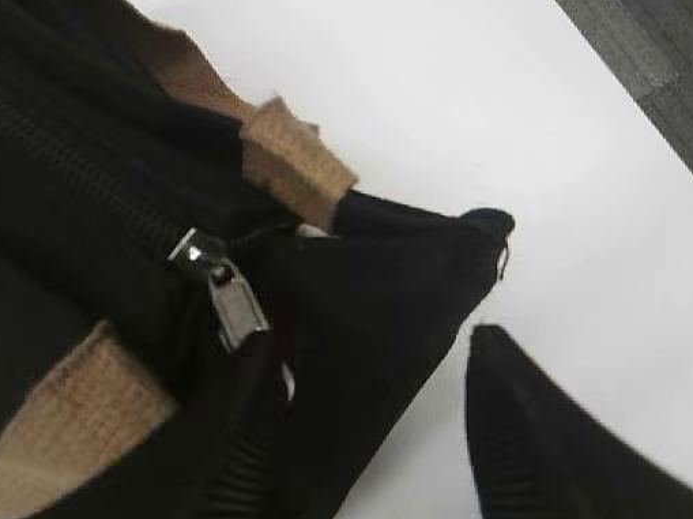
i need the depth for pixel (647,341)
Tell me briefly. -> The z-distance from the camera to pixel (647,341) is 32.0 centimetres.
Give me the depth of pixel (489,179). Tell me briefly. -> From the viewpoint of this photo, pixel (489,179) is 33.7 centimetres away.
Depth to pixel (601,440), please. Tell me briefly. -> The estimated depth of pixel (601,440) from the camera is 8.3 centimetres.
